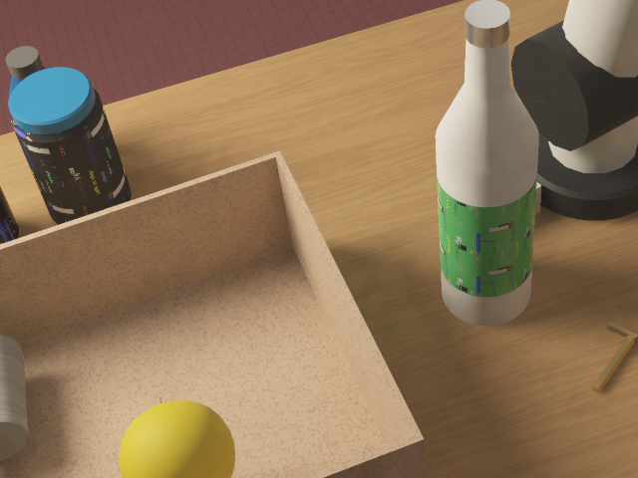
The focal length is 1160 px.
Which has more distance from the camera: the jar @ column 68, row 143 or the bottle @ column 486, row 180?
The jar
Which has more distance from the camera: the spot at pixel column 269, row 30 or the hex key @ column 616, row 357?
The spot at pixel column 269, row 30
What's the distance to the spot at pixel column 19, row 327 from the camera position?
1001 mm
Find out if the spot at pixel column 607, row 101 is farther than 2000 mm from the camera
No
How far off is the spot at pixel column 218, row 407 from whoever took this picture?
950 mm
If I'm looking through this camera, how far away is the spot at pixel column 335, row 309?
929 mm
